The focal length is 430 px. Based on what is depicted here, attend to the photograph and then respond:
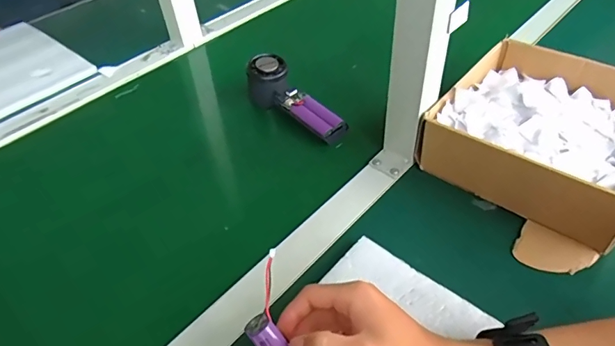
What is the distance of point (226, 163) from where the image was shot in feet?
2.826

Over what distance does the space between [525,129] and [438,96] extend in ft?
0.306

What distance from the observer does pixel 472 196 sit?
46.9cm

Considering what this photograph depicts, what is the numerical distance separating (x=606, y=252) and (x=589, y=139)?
0.115m

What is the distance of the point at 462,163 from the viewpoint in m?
0.453

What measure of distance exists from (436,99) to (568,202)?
0.163 metres

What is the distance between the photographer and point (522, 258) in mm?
411

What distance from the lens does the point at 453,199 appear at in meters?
0.467

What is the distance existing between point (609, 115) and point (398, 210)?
0.260 meters

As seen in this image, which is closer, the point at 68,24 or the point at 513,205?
the point at 513,205

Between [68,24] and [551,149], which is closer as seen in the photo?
[551,149]

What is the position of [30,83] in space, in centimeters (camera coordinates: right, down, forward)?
(-42.3, -13.7, 66.0)

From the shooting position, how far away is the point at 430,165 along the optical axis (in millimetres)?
484

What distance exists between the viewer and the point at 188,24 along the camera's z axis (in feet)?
2.340

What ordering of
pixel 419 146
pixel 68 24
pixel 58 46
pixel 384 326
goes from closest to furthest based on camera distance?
pixel 384 326
pixel 419 146
pixel 58 46
pixel 68 24

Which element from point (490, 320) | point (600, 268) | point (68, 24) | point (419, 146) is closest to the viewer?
point (490, 320)

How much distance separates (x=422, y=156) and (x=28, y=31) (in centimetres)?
74.2

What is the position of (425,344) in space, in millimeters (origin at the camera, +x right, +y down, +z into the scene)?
(79, 115, 292)

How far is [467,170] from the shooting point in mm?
453

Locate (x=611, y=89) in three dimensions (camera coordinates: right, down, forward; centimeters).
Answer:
(34.9, -9.6, 49.9)

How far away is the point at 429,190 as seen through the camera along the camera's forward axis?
478mm

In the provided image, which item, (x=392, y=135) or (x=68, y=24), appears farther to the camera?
(x=68, y=24)

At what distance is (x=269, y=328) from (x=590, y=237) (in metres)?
0.311
